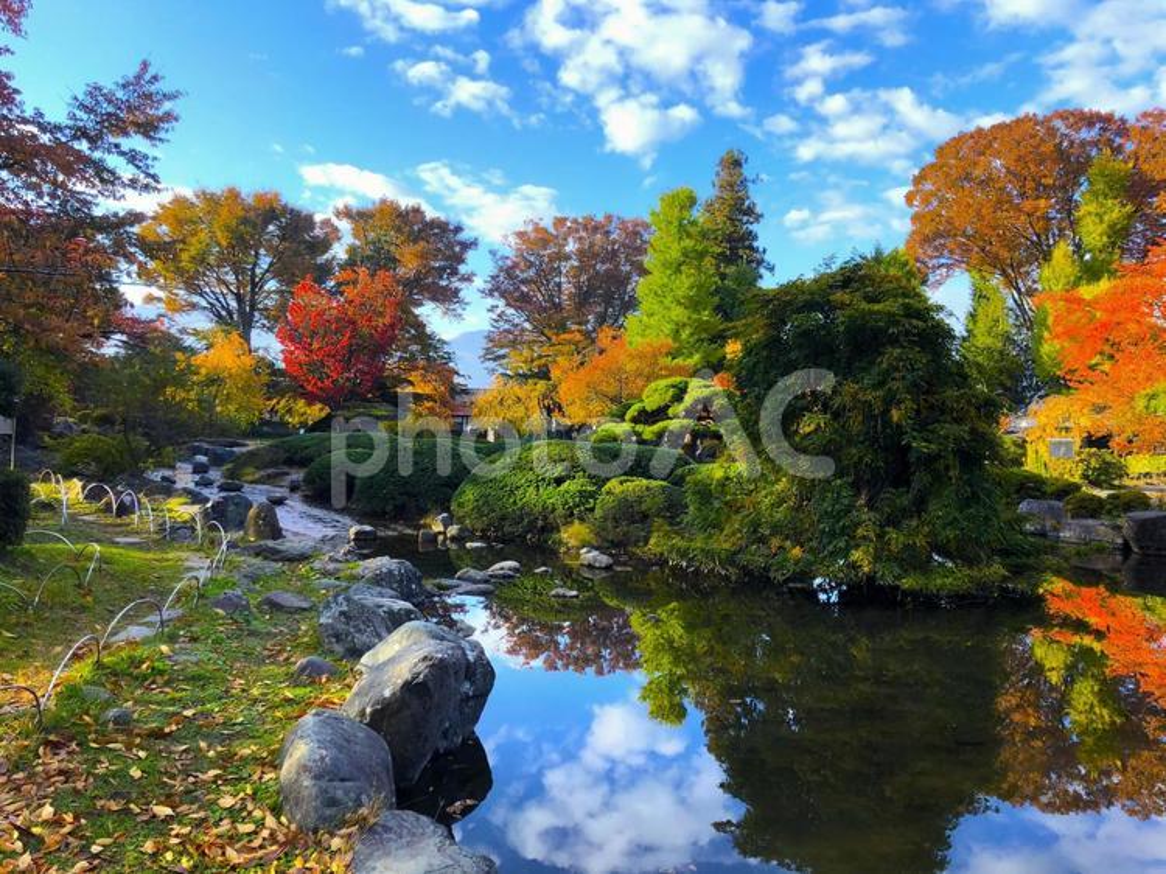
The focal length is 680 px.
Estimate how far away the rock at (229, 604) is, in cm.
619.5
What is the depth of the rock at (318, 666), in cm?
496.9
